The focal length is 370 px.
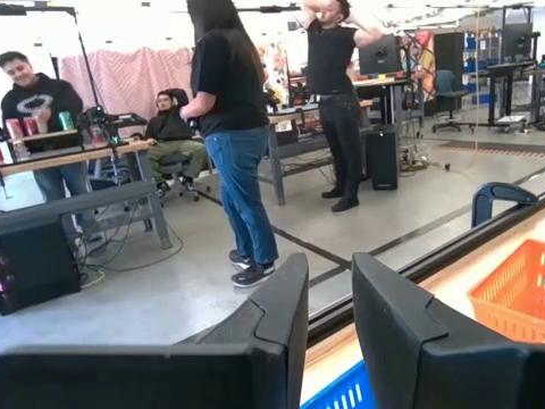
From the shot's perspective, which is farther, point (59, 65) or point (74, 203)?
point (59, 65)

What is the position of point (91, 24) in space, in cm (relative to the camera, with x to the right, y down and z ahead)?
(-162.7, -162.5, 343.0)

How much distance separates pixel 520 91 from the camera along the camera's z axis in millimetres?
4929

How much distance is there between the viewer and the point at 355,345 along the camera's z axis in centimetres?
36.1

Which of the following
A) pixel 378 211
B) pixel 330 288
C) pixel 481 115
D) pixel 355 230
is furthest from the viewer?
pixel 481 115

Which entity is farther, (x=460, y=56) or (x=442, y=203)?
(x=460, y=56)

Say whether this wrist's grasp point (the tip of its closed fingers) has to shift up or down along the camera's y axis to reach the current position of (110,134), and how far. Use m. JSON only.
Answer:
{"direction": "up", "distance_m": 0.486}

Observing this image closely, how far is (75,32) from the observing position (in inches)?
128.79

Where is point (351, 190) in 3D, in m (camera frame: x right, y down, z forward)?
(0.668, -0.119, 3.060)

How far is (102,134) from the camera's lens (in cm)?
254.5

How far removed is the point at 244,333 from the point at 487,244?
1.815 feet

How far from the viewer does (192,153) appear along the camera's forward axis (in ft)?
11.43

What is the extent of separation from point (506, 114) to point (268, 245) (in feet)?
14.51

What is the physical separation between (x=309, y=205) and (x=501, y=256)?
9.410 feet

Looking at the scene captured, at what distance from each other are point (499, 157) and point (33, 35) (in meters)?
4.54

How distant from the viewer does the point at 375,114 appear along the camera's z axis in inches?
150.12

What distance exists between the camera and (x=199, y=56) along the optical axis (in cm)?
159.3

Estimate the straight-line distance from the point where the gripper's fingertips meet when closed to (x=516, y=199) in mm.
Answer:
617

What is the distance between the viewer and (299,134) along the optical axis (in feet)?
11.55

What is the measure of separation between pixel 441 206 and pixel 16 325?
296.1 cm

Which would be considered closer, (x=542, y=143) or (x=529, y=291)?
(x=529, y=291)

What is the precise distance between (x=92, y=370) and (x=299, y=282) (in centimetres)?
5.3

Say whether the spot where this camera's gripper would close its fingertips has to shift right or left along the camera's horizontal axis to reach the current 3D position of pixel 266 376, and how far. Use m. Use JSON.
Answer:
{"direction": "left", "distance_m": 0.019}

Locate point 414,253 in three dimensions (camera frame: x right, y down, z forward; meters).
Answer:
(0.877, 0.303, 2.196)

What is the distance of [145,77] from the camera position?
3752 millimetres

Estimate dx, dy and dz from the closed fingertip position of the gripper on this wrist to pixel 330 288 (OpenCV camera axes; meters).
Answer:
(0.308, 0.442, 1.906)

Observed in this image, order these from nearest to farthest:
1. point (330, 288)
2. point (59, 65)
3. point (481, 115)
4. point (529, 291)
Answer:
point (529, 291)
point (330, 288)
point (59, 65)
point (481, 115)
